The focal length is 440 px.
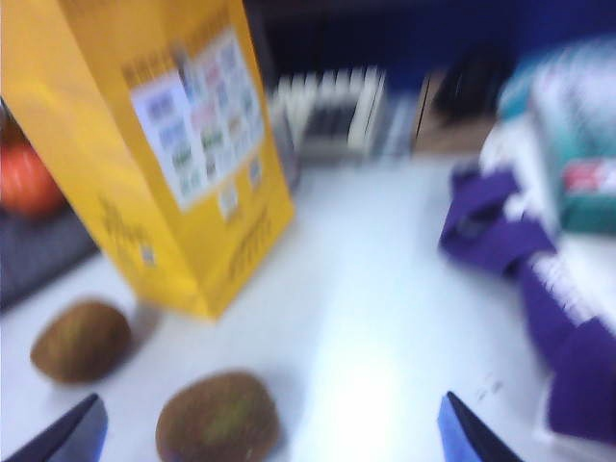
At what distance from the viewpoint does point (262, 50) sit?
1.920ft

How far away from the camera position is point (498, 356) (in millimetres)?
298

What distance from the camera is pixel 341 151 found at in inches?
19.76

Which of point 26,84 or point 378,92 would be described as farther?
point 378,92

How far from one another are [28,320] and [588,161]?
1.596 ft

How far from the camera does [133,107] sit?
25.6 centimetres

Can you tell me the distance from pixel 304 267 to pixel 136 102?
204 mm

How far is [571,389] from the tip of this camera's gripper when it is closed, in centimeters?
20.8

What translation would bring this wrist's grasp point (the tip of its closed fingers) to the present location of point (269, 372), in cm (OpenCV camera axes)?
(-2.4, 6.8, 22.7)

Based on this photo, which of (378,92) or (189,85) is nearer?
(189,85)

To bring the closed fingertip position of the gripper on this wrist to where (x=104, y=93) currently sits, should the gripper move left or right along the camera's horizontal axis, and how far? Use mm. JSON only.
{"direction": "left", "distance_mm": 105}

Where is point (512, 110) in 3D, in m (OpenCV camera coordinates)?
(0.203, -0.122, 0.450)

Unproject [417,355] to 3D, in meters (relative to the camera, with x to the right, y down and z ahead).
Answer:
(0.073, 0.089, 0.310)

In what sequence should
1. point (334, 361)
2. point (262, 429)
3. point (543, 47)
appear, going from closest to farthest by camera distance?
point (262, 429)
point (334, 361)
point (543, 47)

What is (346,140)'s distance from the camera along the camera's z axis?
1.616 ft

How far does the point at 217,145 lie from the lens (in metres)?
0.321

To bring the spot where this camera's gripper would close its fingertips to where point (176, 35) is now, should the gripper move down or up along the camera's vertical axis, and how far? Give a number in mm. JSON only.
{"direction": "up", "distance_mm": 155}

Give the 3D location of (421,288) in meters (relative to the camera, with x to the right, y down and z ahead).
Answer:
(0.087, 0.048, 0.356)

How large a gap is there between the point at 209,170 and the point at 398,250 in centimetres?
18.1

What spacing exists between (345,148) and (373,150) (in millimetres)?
53

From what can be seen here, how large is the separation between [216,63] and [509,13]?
395mm

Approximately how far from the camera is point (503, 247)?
0.301 metres

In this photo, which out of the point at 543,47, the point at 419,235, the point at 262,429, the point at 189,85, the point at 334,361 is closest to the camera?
the point at 262,429

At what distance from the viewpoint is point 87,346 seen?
0.325 m

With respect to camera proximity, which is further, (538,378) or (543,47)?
(543,47)

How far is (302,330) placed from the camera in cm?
34.6

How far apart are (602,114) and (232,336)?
32.0 centimetres
